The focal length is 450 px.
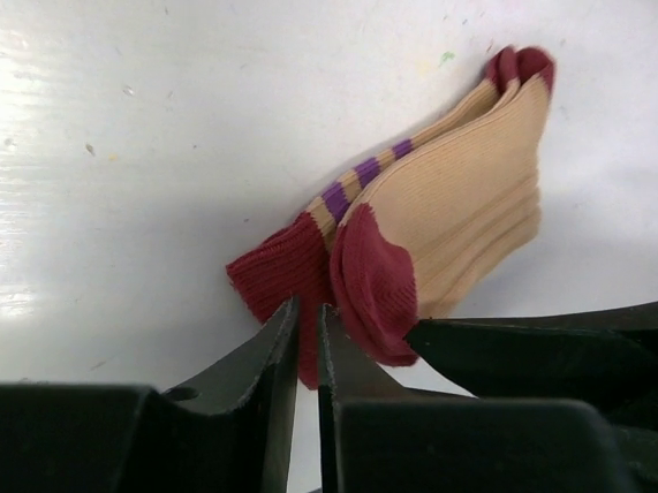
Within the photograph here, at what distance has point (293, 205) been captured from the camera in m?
0.195

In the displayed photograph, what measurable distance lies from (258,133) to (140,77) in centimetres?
4.7

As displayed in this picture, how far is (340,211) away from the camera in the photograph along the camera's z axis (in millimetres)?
188

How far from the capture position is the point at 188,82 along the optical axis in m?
0.167

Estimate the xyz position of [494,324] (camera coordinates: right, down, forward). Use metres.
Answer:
(0.055, 0.026, 0.149)

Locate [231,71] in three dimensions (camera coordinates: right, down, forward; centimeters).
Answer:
(-3.8, -6.7, 17.4)

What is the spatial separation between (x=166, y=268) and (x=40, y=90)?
7.2cm

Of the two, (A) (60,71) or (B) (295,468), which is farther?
(B) (295,468)

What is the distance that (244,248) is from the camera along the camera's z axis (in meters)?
0.186

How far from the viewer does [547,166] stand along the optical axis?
27.9 centimetres

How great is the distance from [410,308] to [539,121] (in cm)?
13.6

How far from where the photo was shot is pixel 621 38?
29.9cm

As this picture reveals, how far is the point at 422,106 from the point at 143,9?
12.9 centimetres

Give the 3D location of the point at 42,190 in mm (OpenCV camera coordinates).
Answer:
(-95, -19, 148)

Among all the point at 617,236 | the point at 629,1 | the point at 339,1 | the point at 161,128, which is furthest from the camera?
the point at 617,236

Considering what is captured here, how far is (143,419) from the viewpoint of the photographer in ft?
0.125

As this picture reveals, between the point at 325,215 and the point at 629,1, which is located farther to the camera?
the point at 629,1

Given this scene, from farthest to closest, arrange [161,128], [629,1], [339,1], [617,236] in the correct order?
[617,236]
[629,1]
[339,1]
[161,128]

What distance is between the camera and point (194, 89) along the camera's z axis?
0.168m

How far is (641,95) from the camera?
12.63 inches

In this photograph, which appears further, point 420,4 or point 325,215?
point 420,4

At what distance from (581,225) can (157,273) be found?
0.897 ft

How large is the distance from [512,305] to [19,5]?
0.277 m
